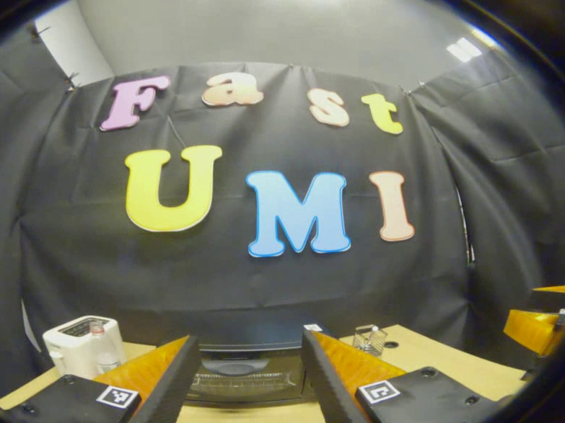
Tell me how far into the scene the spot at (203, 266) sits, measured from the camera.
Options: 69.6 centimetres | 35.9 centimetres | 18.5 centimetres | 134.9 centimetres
69.6 centimetres
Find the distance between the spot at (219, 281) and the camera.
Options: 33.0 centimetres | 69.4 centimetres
69.4 centimetres
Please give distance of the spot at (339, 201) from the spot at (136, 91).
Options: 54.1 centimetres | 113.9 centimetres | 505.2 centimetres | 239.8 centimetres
113.9 centimetres
